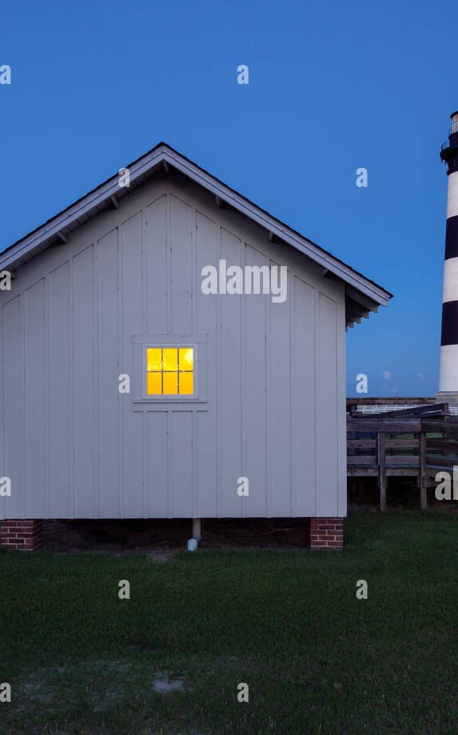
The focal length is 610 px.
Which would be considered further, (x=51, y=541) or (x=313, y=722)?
(x=51, y=541)

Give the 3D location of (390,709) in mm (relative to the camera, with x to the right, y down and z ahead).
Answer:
(1232, 2588, 4871)

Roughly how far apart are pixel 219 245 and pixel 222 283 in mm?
606

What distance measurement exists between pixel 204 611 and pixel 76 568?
2663 millimetres

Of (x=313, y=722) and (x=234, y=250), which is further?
(x=234, y=250)

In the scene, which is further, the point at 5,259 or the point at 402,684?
the point at 5,259

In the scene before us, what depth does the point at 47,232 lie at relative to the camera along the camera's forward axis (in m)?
9.11

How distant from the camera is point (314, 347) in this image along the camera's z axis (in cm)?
965

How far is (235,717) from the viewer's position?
4.81 m

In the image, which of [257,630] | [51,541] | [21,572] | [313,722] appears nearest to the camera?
[313,722]

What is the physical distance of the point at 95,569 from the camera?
8853mm

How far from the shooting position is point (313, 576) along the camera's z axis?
8.30 m

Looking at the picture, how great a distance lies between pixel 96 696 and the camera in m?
5.21

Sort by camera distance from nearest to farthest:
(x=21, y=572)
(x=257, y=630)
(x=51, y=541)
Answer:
1. (x=257, y=630)
2. (x=21, y=572)
3. (x=51, y=541)

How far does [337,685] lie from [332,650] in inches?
26.2

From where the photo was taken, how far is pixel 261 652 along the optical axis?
5.93m

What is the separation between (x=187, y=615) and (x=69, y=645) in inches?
51.2

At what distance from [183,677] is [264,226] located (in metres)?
6.18

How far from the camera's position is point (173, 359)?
9734 mm

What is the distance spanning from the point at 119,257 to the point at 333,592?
5.73m

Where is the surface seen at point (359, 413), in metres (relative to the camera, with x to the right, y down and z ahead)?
(3.40, 1.18, 16.04)

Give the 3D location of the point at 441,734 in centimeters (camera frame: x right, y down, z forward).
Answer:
(150, 257, 451)

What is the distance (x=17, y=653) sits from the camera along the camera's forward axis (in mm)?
6047
